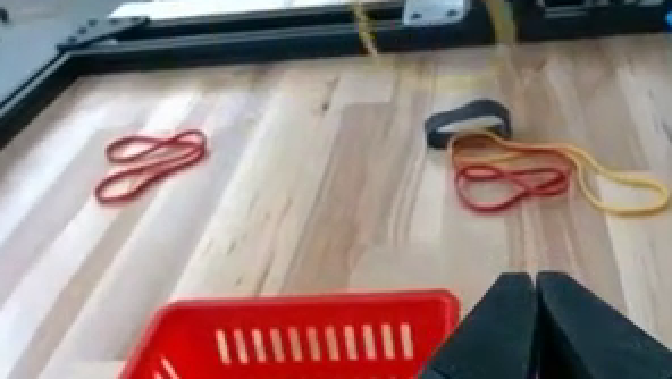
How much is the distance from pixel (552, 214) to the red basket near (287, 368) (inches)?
Approximately 6.9 in

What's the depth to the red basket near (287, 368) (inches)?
Approximately 11.3 in

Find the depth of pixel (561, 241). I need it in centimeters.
Approximately 36.5 cm

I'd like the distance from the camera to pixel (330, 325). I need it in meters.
Approximately 0.276 m

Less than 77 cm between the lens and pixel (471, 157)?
Yes

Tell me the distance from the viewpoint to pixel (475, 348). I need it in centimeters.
Approximately 7.7 cm

